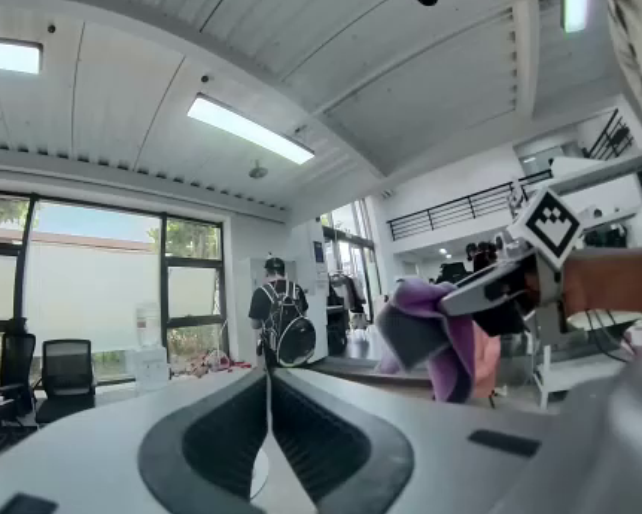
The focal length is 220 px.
[request] How far is the cloth at <434, 338> from me, looking through this camera?
[A] 0.17 m [B] 0.08 m [C] 0.12 m [D] 0.25 m
[reply] D
[request] Please give distance of the surface at <225, 191> from the cloth at <434, 338>.
[A] 0.43 m [B] 1.68 m [C] 3.33 m [D] 0.85 m
[reply] C
[request] Camera distance of the surface at <343, 254>?
[A] 6.03 m [B] 10.33 m [C] 17.67 m
[reply] A
